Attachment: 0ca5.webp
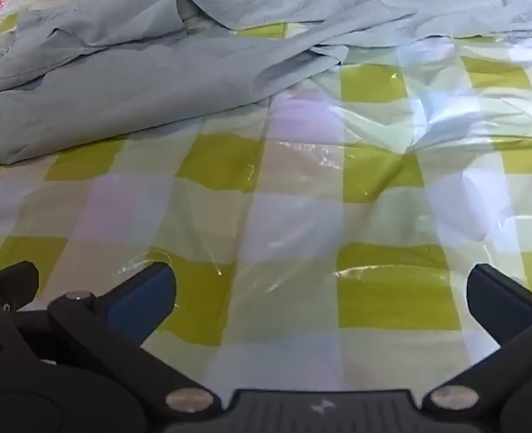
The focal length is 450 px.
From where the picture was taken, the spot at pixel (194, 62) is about 39.3 cm away.
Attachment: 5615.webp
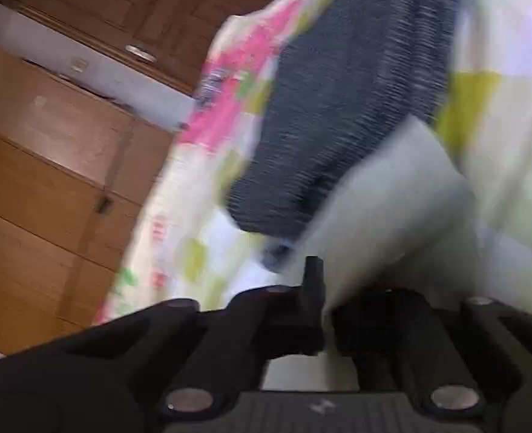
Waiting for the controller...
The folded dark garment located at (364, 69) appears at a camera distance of 22.4 cm.
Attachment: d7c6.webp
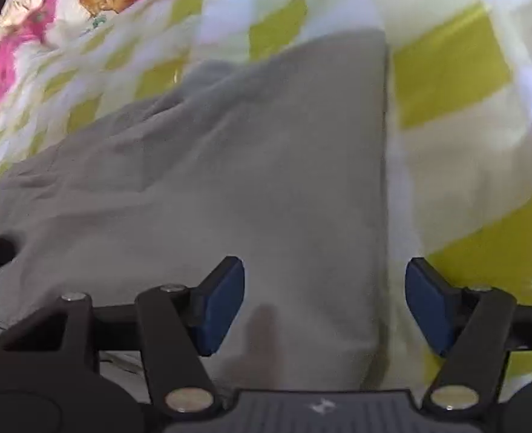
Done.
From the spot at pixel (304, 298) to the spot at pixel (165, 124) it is 16.5 cm.
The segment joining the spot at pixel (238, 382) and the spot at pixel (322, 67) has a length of 15.5 cm.
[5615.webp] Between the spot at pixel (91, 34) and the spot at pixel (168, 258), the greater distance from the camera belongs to the spot at pixel (91, 34).
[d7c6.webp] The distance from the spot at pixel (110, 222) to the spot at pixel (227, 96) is 10.3 cm.
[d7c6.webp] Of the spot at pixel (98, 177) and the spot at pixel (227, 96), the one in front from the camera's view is the spot at pixel (227, 96).
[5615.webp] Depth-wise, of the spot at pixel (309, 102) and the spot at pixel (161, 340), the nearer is the spot at pixel (161, 340).
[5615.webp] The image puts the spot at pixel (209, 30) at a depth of 277.1 cm.
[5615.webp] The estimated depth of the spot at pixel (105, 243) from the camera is 235.7 cm.
